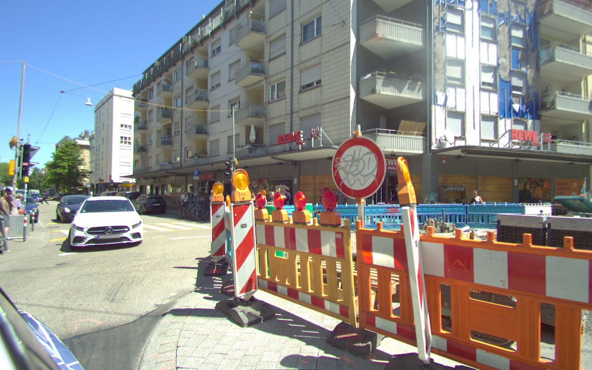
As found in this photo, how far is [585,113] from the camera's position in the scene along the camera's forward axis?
18623mm

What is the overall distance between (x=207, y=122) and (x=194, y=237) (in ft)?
54.6

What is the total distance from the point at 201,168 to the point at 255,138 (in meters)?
4.84

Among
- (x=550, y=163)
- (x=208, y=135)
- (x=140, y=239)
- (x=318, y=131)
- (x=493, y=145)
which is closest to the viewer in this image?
(x=140, y=239)

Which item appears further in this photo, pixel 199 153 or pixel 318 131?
pixel 199 153

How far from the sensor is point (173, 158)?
30.9m

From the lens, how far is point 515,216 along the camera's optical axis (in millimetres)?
4130

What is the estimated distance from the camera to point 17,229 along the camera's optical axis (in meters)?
10.1

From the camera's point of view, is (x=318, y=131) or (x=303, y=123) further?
(x=303, y=123)

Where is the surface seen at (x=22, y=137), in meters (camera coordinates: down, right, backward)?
(-2.07, -12.18, -13.93)

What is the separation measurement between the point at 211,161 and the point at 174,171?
4.21m

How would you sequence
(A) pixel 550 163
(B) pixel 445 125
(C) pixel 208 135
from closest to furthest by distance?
1. (B) pixel 445 125
2. (A) pixel 550 163
3. (C) pixel 208 135

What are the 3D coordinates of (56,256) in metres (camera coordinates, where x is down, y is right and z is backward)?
(1.82, -6.03, -7.90)

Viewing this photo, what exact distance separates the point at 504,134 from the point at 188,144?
23.8m

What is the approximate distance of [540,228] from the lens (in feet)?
41.4

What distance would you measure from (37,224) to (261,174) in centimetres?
1336

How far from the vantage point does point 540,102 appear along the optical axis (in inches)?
731

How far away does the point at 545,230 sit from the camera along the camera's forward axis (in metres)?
11.0

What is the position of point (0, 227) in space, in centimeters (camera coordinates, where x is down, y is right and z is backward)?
(133, -913, -965)

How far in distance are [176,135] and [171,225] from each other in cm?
1507

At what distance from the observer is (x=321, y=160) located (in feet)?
55.8

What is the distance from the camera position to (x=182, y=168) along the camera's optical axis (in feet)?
89.1

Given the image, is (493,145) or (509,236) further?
(493,145)
